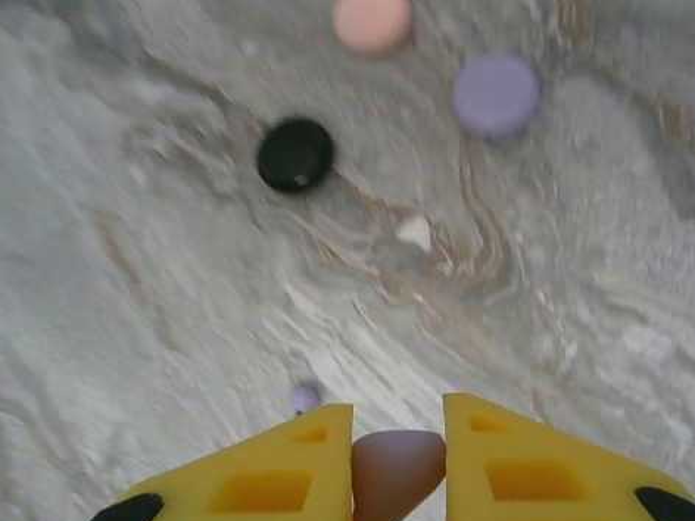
- If someone behind the camera can't find the lavender disc at column 495, row 97, should I say check to the right or left of the black disc at column 296, row 152?
[a] right [b] left
- [a]
- Which side of the black disc at column 296, row 152, left or right, should a spoon go if it must sit between the black disc at column 296, row 152 and the lavender disc at column 495, row 97 in the picture?
[a] left [b] right
- [b]
- If the pink disc at column 371, row 13 gets picked up only if it is not farther from the camera than the pale pink earbud at column 396, row 467, does the pink disc at column 371, row 13 get picked up?
[a] no [b] yes
- [a]
- If the pale pink earbud at column 396, row 467 and the tiny lavender earbud at column 304, row 398 were towed in a line straight toward the camera, would the tiny lavender earbud at column 304, row 398 be in front?
[a] yes [b] no
- [b]
- After applying np.flipud to the image, which would appear lower, the black disc at column 296, row 152 or the pink disc at column 371, row 13?
[a] the pink disc [b] the black disc
- [a]
